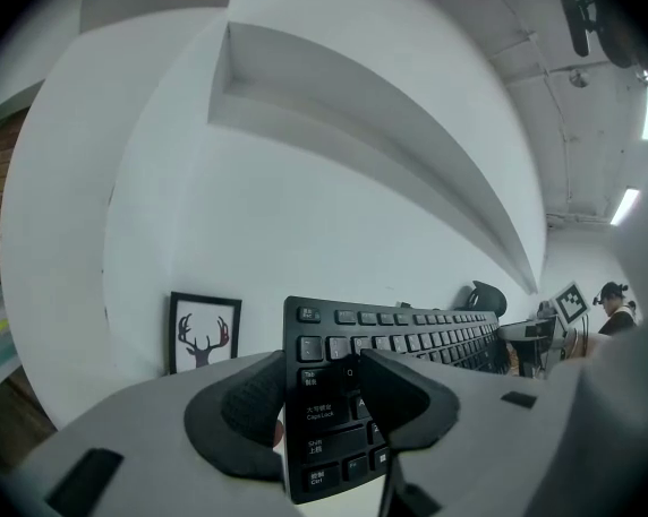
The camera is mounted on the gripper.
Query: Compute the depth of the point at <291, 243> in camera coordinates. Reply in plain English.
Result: The depth is 39.6 cm.
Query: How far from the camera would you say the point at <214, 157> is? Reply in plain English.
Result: I'd estimate 30.9 cm.
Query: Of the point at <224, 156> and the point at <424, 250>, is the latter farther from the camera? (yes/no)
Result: Yes.
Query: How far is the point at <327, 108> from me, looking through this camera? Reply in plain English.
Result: Depth: 35.2 cm.
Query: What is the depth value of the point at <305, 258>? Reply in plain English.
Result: It's roughly 41.2 cm from the lens.
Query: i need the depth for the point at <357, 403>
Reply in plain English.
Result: Depth: 8.4 cm.
